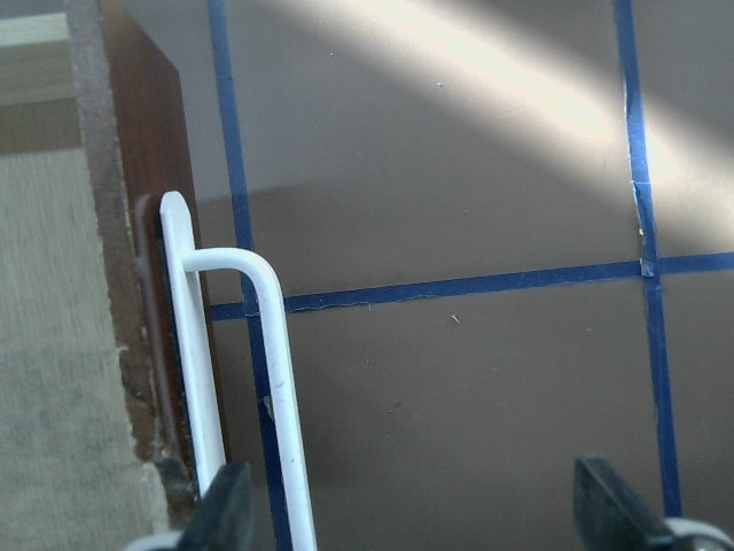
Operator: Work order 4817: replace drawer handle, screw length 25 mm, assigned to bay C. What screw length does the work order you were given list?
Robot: The work order lists a screw length of 25 mm.
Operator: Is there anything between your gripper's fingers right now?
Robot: No, the fingers are apart and nothing is visibly held between them.
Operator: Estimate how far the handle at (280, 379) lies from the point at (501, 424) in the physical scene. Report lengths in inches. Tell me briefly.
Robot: ~7.3 inches
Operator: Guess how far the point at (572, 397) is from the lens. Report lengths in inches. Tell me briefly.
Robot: Looks like 12.6 inches.
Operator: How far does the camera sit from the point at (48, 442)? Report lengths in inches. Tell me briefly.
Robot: Roughly 8.6 inches.
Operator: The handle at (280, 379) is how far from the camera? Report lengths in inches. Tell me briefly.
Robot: Roughly 7.4 inches.
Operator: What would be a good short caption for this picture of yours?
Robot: White handle beside a blue-taped surface
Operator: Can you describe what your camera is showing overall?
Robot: A brown, flat surface is marked with crossing lines of blue tape and has a bright streak of light across the top. On the left is a worn wooden piece with a white handle on its side. Two dark gripper fingers show at the bottom edge.
